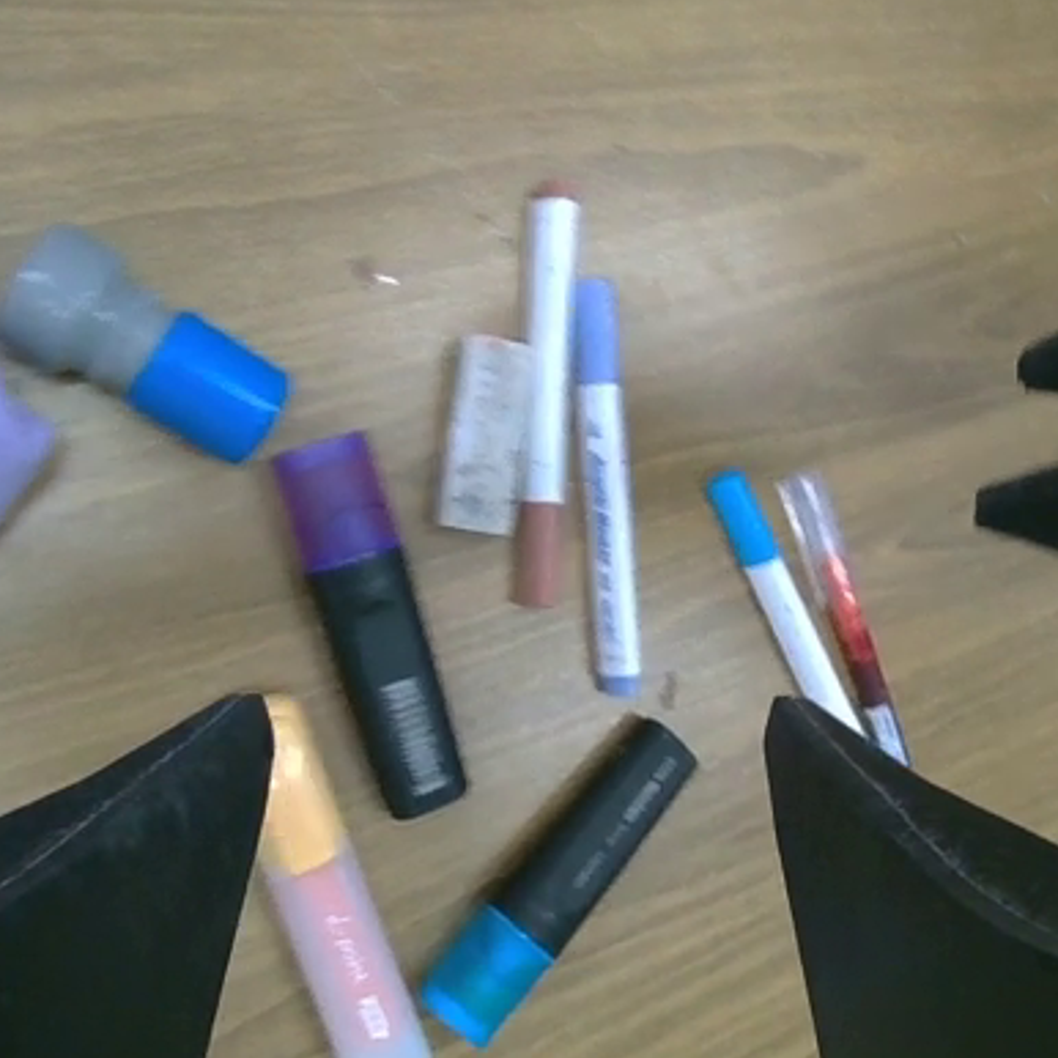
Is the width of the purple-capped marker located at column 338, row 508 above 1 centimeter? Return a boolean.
true
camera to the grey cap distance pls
Roughly 23.8 centimeters.
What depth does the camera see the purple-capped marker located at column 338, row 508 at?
Looks like 27.8 centimeters.
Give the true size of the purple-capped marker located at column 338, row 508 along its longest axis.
I'd guess 10.4 centimeters.
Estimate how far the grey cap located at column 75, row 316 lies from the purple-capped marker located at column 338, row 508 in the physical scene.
Looks like 7.6 centimeters.
